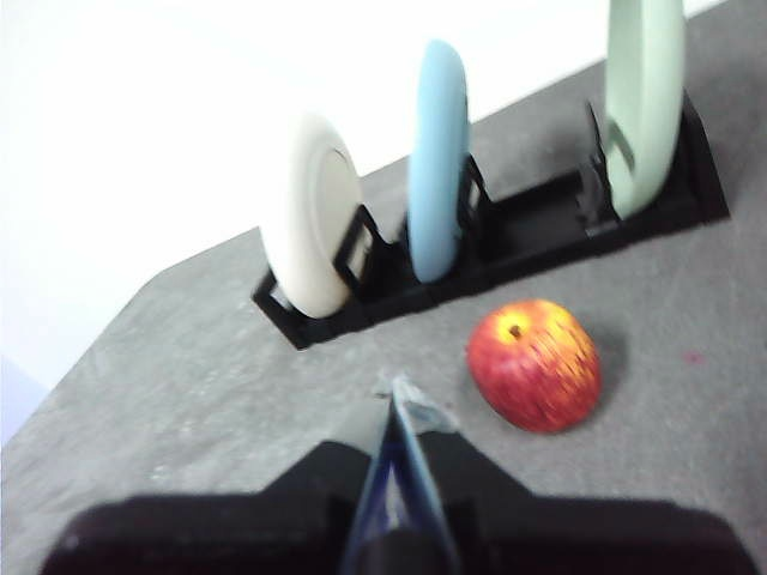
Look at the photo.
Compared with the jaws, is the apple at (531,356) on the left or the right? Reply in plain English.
To line up with the apple at (531,356), the gripper must shift right.
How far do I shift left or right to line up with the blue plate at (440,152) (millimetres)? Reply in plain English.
The side offset from the fingertips to the blue plate at (440,152) works out to 33 mm right.
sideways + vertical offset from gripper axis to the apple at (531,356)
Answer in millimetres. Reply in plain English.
To line the gripper up with the apple at (531,356) in its own frame, it should move 75 mm right and 68 mm down.
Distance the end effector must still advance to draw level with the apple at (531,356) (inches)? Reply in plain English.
In the gripper's forward direction, the gap from the tips to the apple at (531,356) measures 5.6 in.
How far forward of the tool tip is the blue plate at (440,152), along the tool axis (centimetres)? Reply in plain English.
In the pointing direction, the distance still to close between the jaws and the blue plate at (440,152) is 25.7 cm.
